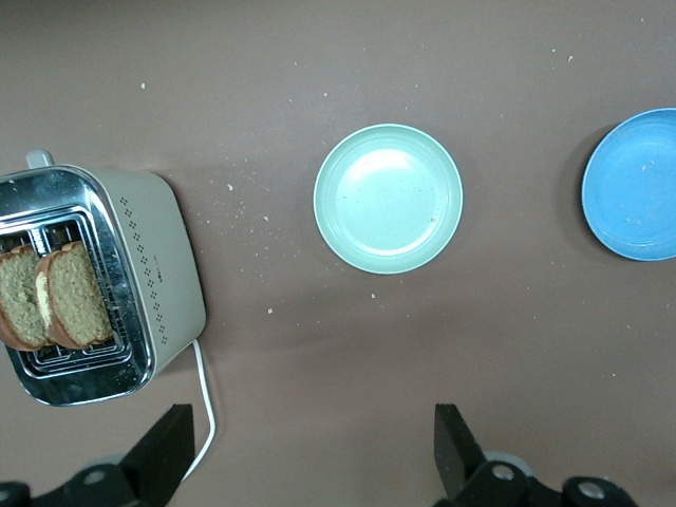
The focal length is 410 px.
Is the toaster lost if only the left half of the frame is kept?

no

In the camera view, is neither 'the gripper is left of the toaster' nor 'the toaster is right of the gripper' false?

no

